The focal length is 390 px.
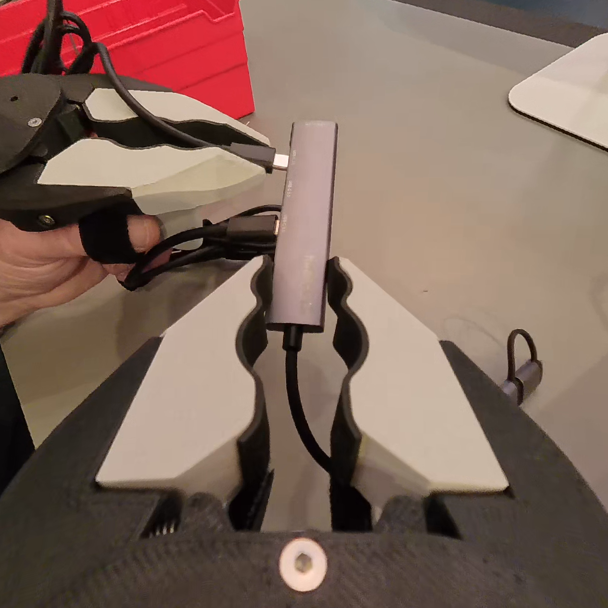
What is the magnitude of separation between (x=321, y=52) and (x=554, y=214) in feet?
1.11

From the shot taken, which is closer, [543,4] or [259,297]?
[259,297]

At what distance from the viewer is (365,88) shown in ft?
1.32

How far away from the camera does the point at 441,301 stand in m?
0.25

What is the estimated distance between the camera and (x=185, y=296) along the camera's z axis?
0.932 feet

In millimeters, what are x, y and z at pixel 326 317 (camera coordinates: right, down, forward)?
(15, 9, 258)

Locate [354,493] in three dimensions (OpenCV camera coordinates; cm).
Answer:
(2.5, 9.5, 19.6)

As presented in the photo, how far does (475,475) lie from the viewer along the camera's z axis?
0.213 ft

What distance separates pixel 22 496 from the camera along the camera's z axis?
0.199 feet

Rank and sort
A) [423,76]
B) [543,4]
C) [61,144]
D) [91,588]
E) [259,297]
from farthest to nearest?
[543,4]
[423,76]
[61,144]
[259,297]
[91,588]

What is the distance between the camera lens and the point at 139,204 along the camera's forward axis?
16.2 cm

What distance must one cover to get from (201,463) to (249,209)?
271mm

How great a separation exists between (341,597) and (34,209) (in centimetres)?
17.1

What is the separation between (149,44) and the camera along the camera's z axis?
12.20 inches

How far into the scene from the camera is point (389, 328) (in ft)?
0.32

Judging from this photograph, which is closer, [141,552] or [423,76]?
[141,552]

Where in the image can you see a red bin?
(120, 37)

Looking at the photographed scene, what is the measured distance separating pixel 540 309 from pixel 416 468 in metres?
0.21

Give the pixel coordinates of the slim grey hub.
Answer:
[310, 217]

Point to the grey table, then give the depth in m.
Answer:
(464, 187), 0.303 m
